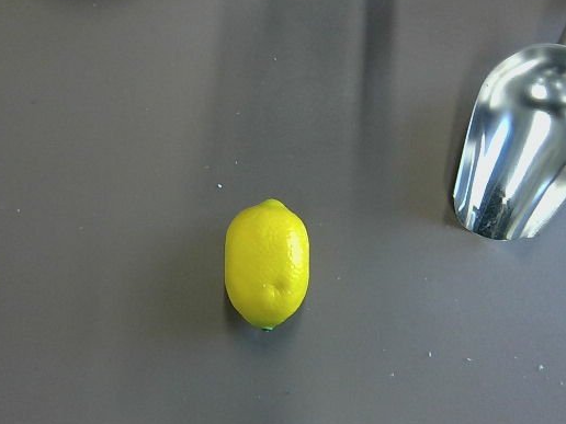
Camera-to-point 452,178 range?
A) 0.100 metres
B) 0.203 metres
C) 0.411 metres
D) 0.834 metres
C

Camera-to-point 418,397 range?
A) 0.684 metres
B) 0.120 metres
C) 0.215 metres
D) 0.383 metres
D

Camera-to-point 10,172 range?
A) 0.416 metres
B) 0.198 metres
A

Camera-to-point 271,250 range?
A) 0.346 metres
B) 0.560 metres
A

